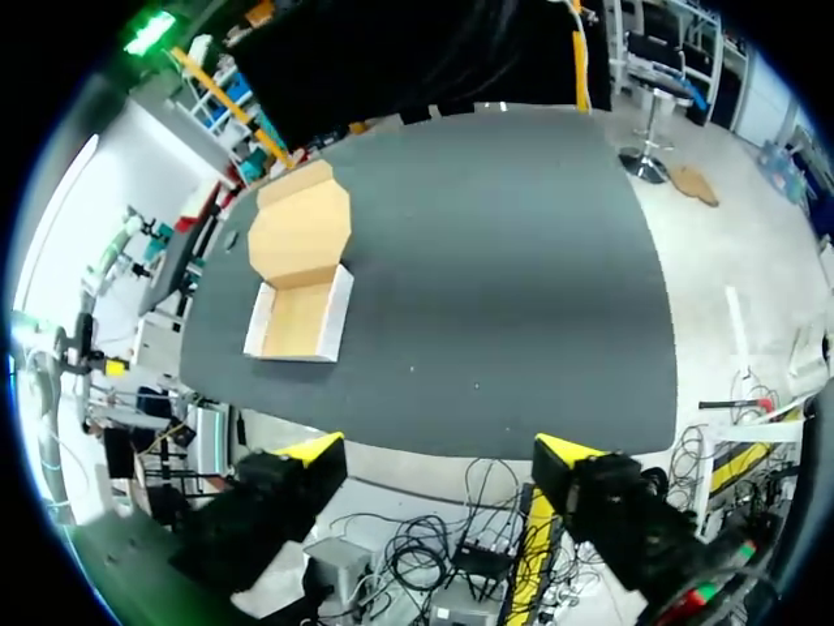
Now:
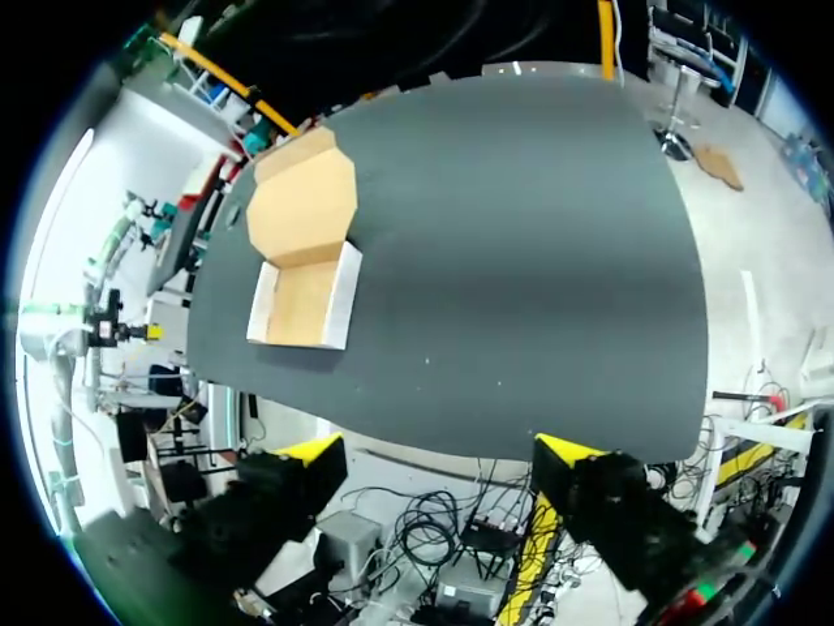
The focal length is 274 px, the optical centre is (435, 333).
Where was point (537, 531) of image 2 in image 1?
[530, 552]
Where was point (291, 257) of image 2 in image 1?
[288, 279]
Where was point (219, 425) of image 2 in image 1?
[207, 450]
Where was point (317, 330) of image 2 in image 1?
[312, 344]
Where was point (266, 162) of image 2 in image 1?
[266, 189]
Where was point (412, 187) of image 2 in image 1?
[399, 217]
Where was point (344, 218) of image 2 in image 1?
[339, 242]
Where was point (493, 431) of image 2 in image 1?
[473, 430]
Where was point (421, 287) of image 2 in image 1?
[406, 305]
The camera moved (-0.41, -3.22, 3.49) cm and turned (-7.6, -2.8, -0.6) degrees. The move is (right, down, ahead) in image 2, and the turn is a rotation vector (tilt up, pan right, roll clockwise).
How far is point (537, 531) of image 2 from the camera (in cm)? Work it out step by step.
Match in image 1: (530, 552)
Lens distortion: too large to triangulate
Estimated depth ≈ 79.0 cm
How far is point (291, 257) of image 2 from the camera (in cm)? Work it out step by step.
Match in image 1: (288, 279)
Lens distortion: too large to triangulate
Estimated depth ≈ 39.3 cm
